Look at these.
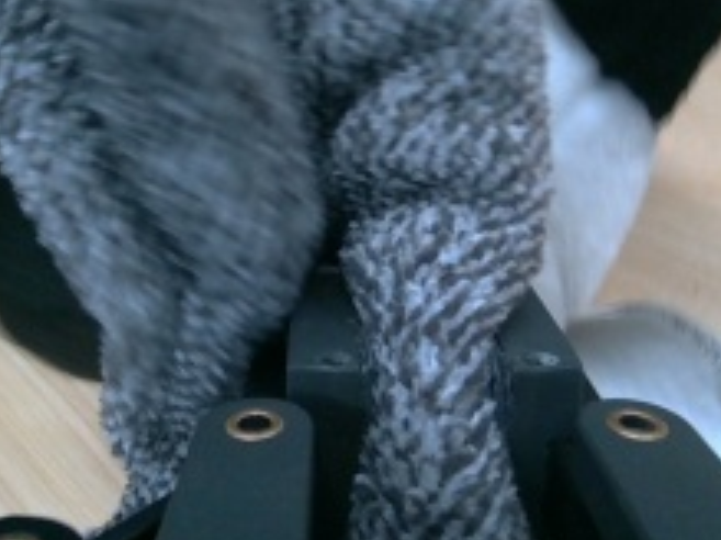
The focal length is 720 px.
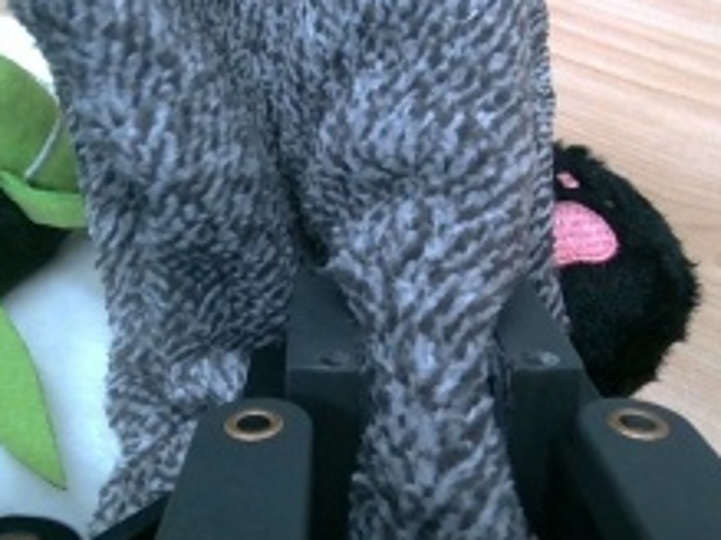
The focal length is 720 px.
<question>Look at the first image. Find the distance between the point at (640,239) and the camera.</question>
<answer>20.1 cm</answer>
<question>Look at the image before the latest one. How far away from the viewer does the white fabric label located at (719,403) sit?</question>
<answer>17.4 cm</answer>
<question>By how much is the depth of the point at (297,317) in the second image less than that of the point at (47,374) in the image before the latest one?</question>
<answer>13.8 cm</answer>
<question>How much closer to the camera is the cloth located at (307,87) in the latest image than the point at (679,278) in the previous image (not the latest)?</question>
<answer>10.1 cm</answer>
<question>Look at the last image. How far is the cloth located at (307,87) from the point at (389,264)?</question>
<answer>2.7 cm</answer>
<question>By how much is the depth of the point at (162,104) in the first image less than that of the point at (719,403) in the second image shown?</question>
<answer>11.0 cm</answer>
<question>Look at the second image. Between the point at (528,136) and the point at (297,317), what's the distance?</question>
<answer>3.5 cm</answer>
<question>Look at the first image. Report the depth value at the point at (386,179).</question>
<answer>8.5 cm</answer>
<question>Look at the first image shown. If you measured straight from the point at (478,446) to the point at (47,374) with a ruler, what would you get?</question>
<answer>18.7 cm</answer>
